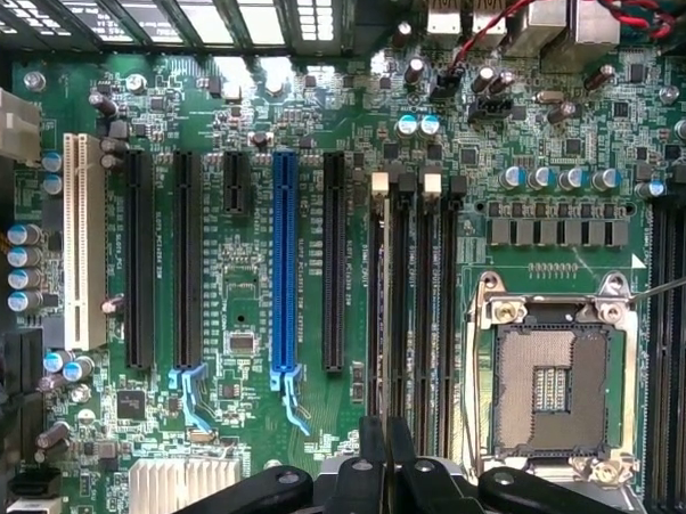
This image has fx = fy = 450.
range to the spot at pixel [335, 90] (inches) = 7.6
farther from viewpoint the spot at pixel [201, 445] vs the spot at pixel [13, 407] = spot at pixel [201, 445]
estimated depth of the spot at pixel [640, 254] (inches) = 7.7
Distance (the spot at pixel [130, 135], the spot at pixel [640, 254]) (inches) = 9.0
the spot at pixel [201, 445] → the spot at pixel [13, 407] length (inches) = 2.9
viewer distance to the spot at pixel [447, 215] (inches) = 7.4
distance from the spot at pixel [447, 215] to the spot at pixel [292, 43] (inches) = 3.7
